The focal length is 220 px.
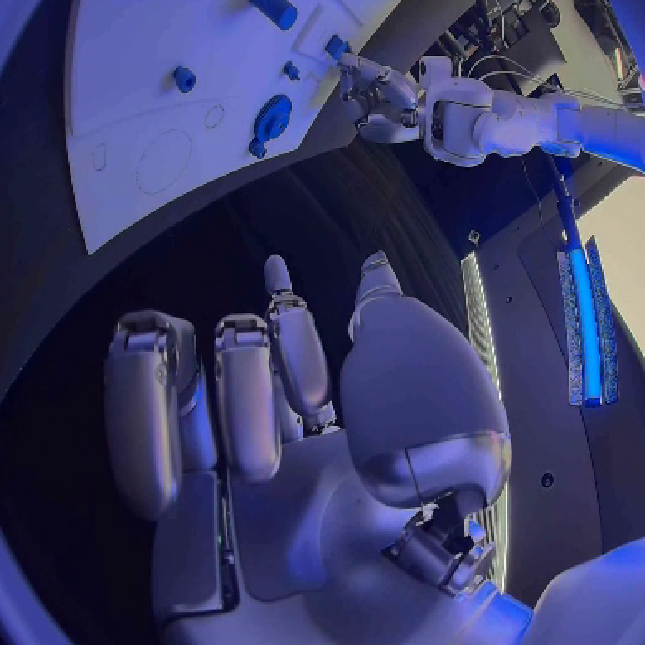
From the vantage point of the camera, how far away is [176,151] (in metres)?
0.170

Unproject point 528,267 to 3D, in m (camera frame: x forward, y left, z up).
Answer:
(1.796, -2.290, 0.455)

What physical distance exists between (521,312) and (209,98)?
2606 millimetres

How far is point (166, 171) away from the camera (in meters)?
0.177

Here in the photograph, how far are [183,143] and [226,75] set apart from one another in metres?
0.068

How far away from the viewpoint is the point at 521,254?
6.398ft

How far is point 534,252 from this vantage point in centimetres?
177.6

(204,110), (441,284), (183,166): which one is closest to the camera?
(204,110)

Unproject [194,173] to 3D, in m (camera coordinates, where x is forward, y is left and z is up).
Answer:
(0.219, 0.156, 0.139)

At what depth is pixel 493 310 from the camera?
201.8 cm

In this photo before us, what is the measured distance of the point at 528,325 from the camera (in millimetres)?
1562

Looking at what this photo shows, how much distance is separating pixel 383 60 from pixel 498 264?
2.819 m

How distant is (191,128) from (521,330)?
2505 millimetres

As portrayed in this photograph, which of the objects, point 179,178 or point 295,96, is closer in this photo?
point 179,178

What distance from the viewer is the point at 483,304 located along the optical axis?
2.165 m

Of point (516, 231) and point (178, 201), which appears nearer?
point (178, 201)

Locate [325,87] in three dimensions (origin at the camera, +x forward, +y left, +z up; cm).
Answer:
(28.7, 0.1, 31.0)

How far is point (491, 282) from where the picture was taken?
7.236 feet

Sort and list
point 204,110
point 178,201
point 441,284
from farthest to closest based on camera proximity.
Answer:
point 441,284, point 178,201, point 204,110

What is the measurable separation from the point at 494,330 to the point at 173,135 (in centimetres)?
259.6

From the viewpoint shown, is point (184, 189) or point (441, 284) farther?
point (441, 284)

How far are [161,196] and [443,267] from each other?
2.314 meters

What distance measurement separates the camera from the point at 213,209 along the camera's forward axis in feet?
1.134
